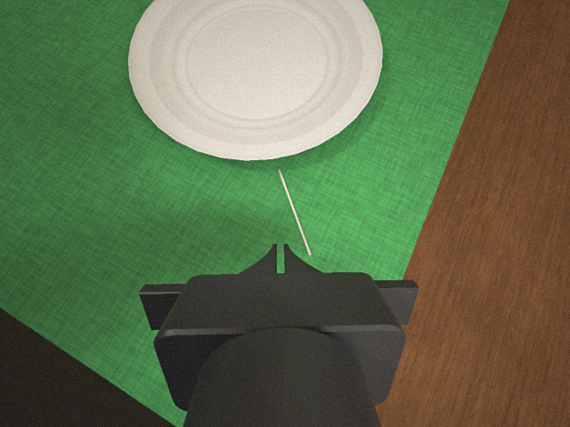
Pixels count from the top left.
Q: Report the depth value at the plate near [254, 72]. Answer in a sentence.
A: I'd say 224mm.
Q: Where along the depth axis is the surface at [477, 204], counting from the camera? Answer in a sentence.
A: The depth is 834mm.
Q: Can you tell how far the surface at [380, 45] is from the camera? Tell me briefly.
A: Roughly 211mm from the viewpoint.
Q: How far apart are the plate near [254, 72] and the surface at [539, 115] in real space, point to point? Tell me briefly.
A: Just about 1339mm.
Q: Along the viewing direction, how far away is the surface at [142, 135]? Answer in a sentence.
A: I'd say 212mm.
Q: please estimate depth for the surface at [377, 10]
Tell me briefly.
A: 248mm, roughly.
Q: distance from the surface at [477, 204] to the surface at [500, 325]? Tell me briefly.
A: Best guess: 425mm.
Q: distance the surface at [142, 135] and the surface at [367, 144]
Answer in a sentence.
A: My estimate is 217mm.
